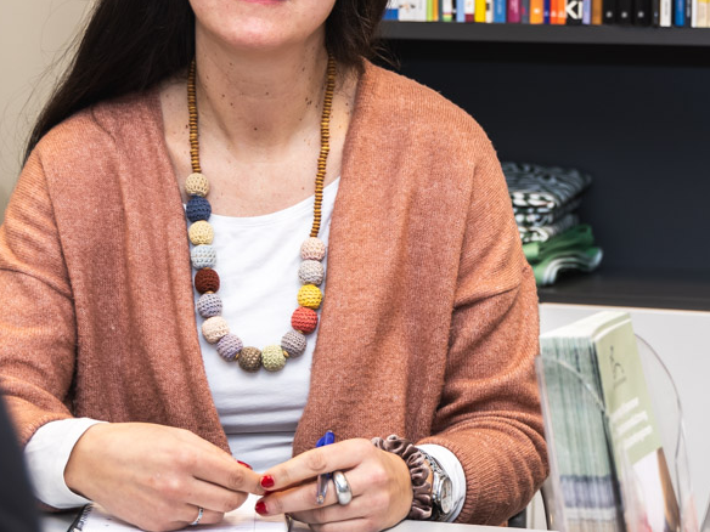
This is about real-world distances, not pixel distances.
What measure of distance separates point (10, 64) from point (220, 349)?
58.3 inches

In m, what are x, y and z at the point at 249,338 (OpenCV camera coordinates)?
(-0.12, 0.09, 1.80)

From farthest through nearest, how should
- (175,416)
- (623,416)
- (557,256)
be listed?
(557,256), (175,416), (623,416)

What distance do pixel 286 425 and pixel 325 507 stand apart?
38 cm

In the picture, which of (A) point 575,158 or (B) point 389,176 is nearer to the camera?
(B) point 389,176

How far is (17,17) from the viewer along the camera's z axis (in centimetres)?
305

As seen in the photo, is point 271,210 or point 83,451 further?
point 271,210

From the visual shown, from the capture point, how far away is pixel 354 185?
184 cm

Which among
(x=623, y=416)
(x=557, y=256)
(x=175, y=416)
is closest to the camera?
(x=623, y=416)

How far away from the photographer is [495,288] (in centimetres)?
183

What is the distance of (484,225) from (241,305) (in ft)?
1.04

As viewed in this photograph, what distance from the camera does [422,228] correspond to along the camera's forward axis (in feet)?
6.06

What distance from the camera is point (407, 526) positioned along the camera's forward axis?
149cm

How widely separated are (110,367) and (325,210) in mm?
321

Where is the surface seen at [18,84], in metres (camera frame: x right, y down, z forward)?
(-0.67, -0.36, 3.06)

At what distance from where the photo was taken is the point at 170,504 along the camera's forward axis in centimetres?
141

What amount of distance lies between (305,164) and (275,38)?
177 millimetres

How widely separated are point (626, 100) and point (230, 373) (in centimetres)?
152

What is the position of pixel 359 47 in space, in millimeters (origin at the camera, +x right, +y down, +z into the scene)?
(6, -287, 1986)

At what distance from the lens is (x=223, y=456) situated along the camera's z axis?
1.40m

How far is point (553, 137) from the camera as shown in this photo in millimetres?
3091

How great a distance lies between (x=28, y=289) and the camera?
1.75 m

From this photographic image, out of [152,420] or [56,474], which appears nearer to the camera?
[56,474]
